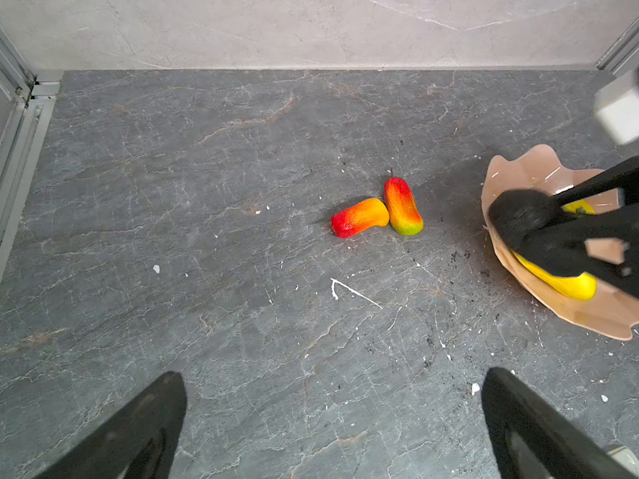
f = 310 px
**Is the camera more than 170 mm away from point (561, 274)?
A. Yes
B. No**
A

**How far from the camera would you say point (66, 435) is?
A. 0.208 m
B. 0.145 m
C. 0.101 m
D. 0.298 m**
D

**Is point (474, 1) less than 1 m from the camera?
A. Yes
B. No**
A

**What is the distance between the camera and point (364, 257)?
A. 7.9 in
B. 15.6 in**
B

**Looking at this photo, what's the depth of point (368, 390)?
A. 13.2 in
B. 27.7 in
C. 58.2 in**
A

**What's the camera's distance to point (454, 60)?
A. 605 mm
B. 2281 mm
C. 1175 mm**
A

